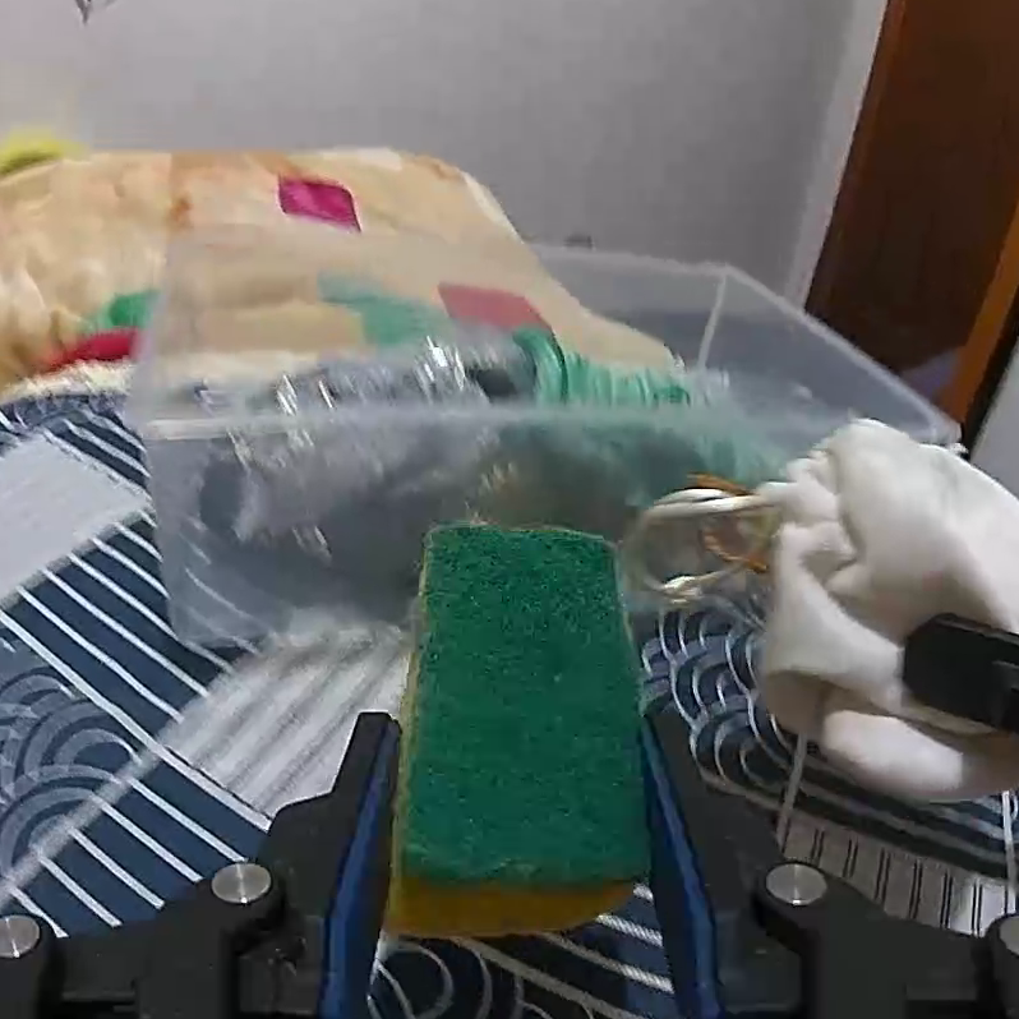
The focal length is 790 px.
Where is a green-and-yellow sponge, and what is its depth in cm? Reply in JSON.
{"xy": [522, 685], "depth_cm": 11.5}
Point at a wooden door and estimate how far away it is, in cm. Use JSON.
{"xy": [969, 33], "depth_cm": 150.6}
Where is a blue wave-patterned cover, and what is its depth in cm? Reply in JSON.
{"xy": [37, 736], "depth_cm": 16.4}
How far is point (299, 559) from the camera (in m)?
0.194
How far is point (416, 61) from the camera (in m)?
1.401
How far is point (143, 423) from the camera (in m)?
0.156
